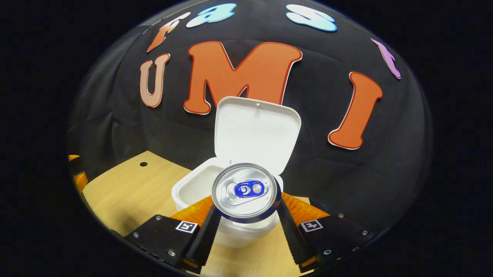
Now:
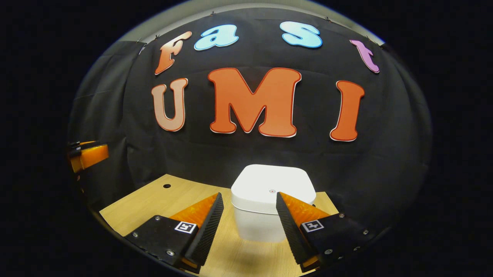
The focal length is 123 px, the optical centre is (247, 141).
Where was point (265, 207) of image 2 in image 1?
hidden
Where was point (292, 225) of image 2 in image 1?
on the gripper
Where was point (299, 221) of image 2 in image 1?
on the gripper
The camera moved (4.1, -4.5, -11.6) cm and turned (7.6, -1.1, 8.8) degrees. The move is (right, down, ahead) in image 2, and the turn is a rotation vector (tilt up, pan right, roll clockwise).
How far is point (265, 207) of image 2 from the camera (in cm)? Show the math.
Same point in image 1: hidden, so can't triangulate
Depth by eye ≈ 21.1 cm
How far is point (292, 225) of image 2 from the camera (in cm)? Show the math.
Same point in image 1: it moves with the camera, so can't triangulate
Depth by eye ≈ 7.3 cm
